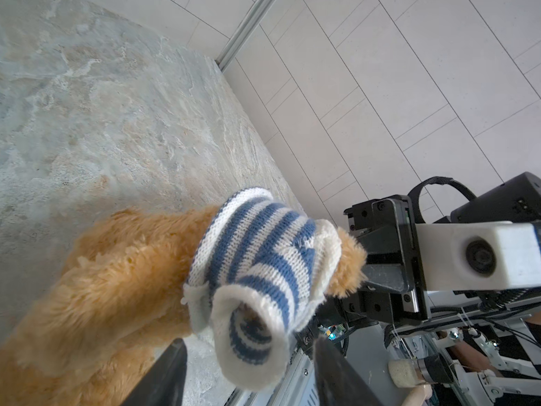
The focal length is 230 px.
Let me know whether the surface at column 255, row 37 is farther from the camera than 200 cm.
no
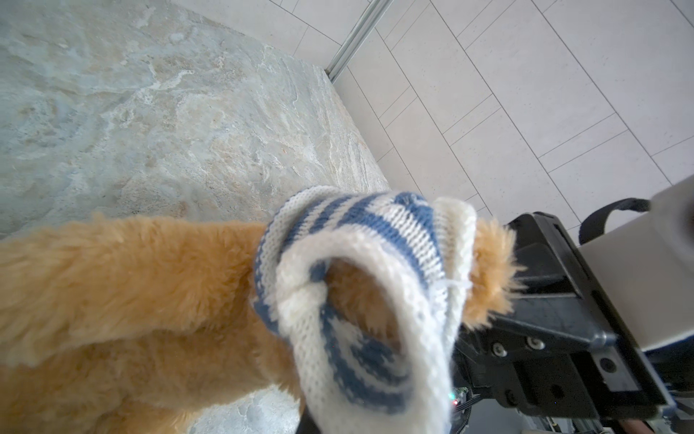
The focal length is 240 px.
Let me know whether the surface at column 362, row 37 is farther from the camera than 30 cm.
yes
